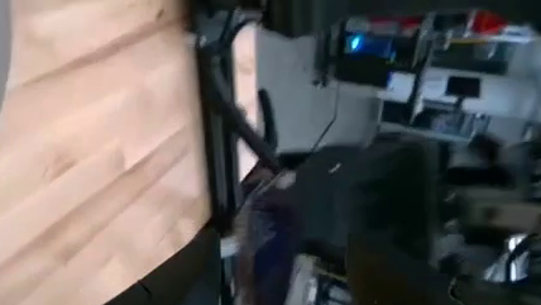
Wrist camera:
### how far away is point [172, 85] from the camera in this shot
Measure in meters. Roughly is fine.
~0.5 m

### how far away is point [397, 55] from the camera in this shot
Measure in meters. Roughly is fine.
~3.8 m

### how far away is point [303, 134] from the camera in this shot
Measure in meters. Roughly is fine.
~4.0 m

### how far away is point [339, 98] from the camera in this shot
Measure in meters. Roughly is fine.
~4.8 m

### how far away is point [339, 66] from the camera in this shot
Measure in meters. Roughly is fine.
~4.0 m

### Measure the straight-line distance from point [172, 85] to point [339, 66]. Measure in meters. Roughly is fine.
~3.7 m

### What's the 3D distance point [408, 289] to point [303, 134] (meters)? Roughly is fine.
~4.0 m

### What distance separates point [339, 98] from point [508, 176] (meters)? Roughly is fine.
~4.8 m

